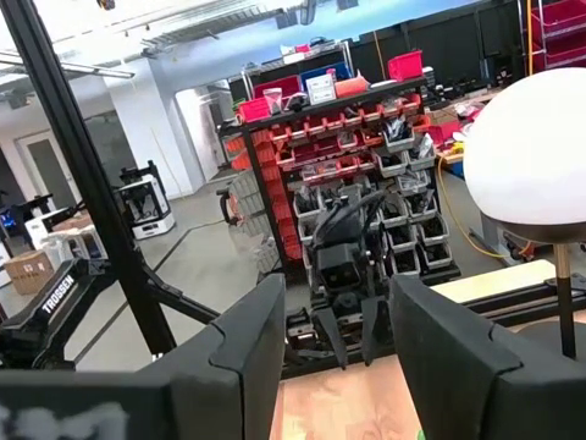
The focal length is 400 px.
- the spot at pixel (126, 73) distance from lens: 524 cm.
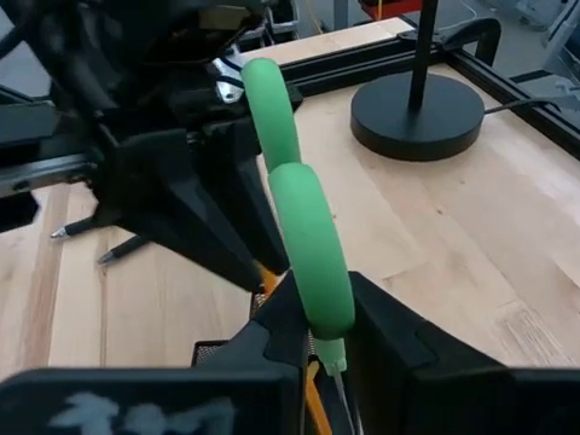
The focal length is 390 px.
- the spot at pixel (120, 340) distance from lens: 32 cm.
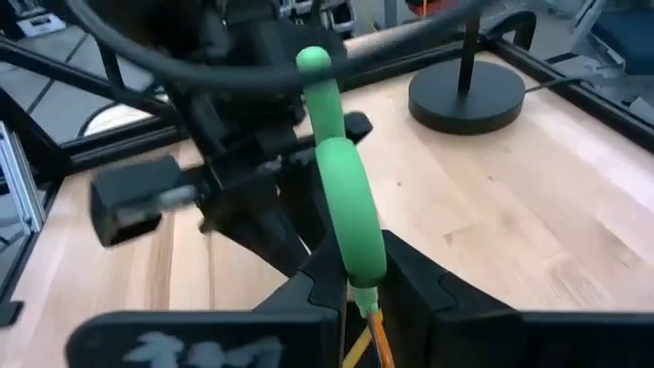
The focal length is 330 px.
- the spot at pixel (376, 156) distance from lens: 43 cm.
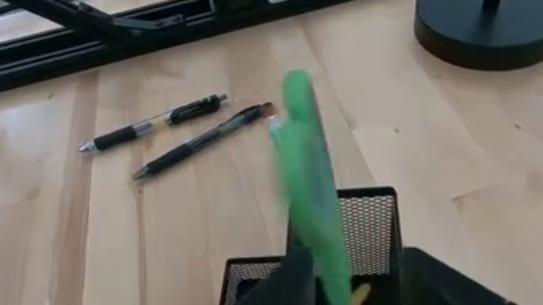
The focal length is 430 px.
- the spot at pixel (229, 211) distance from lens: 35 cm.
